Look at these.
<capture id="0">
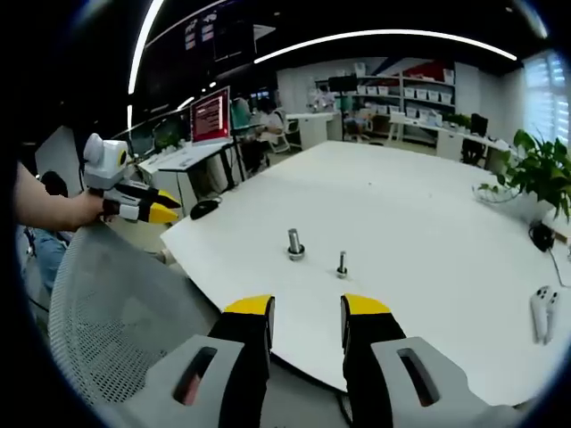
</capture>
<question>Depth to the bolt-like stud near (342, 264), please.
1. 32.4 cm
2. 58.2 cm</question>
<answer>1</answer>
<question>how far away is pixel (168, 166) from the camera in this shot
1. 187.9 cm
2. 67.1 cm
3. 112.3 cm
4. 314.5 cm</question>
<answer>2</answer>
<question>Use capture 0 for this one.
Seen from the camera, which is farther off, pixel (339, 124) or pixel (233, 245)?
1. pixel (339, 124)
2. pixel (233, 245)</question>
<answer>1</answer>
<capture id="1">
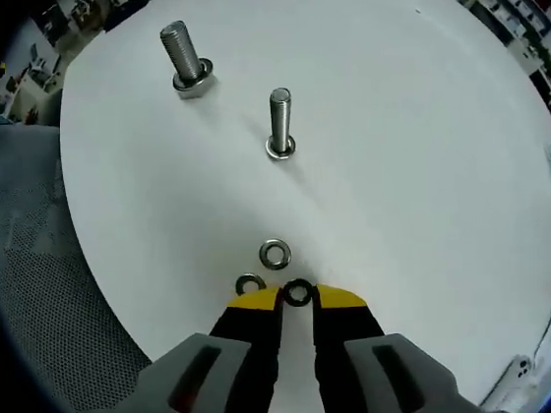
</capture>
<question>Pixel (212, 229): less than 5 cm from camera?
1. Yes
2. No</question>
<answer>2</answer>
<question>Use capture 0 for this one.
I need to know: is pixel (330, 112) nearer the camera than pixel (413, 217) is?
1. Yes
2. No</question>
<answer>2</answer>
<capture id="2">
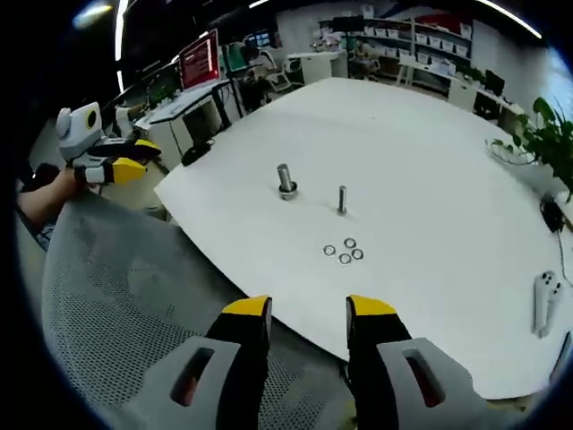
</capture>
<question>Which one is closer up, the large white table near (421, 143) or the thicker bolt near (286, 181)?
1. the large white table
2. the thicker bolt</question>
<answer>2</answer>
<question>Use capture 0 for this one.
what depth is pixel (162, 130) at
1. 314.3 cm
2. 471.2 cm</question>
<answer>1</answer>
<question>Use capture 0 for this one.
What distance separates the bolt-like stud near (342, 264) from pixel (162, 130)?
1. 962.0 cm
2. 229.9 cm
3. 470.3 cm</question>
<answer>3</answer>
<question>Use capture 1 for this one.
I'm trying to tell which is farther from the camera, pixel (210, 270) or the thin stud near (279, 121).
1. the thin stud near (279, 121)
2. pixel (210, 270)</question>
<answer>2</answer>
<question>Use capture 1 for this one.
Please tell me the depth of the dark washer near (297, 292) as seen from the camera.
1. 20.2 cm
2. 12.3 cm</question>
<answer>2</answer>
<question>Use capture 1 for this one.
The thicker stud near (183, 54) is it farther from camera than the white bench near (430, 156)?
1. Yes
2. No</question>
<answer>2</answer>
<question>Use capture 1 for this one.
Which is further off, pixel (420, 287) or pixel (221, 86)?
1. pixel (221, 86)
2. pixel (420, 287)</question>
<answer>1</answer>
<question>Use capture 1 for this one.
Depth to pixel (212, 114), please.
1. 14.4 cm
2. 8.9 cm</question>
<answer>1</answer>
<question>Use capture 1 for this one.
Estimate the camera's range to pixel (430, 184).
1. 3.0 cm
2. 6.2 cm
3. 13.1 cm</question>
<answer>3</answer>
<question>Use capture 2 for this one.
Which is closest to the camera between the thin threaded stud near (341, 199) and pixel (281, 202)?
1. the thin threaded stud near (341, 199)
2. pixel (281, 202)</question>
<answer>1</answer>
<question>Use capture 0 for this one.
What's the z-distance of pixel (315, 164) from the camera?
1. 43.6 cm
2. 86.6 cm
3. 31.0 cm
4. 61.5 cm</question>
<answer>2</answer>
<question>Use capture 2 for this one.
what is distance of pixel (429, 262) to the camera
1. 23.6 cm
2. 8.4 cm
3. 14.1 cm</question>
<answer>1</answer>
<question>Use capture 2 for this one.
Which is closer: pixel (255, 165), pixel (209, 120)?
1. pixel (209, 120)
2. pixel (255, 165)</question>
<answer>2</answer>
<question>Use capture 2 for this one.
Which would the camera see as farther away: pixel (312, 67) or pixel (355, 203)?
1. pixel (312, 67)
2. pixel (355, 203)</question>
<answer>1</answer>
